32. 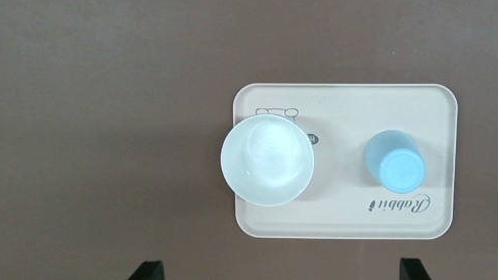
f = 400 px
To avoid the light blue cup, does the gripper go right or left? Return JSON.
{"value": "left"}
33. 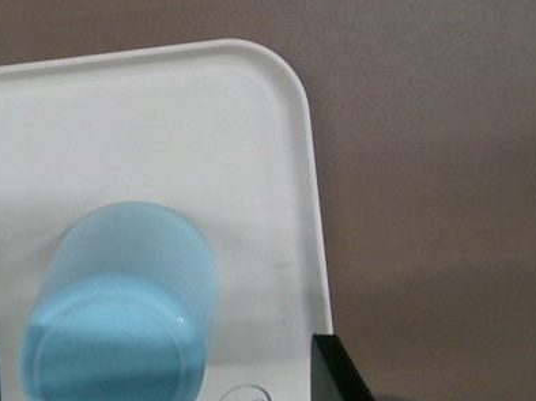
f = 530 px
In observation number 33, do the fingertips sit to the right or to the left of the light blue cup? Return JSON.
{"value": "right"}
